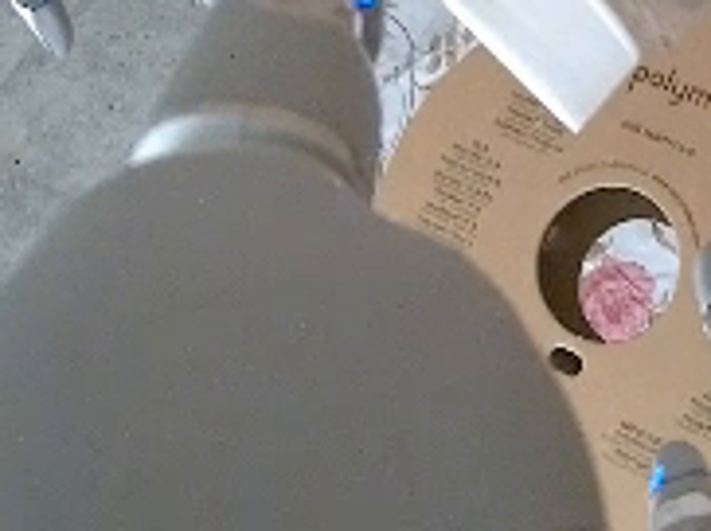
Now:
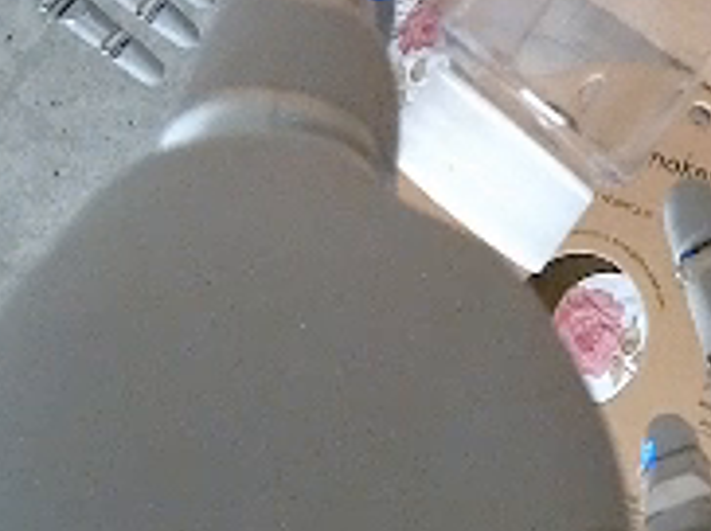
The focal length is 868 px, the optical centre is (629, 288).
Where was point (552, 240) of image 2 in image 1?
[592, 95]
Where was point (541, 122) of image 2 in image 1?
out of view
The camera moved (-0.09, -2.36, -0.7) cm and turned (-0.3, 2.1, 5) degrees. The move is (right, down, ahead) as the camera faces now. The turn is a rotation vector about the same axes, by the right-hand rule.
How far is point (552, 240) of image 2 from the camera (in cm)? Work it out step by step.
In image 1: (592, 95)
Lens distortion: small, but non-square pixels can throw off triangulation
Estimated depth ≈ 16.4 cm
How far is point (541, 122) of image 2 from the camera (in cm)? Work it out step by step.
In image 1: out of view, so can't triangulate
Estimated depth ≈ 15.0 cm
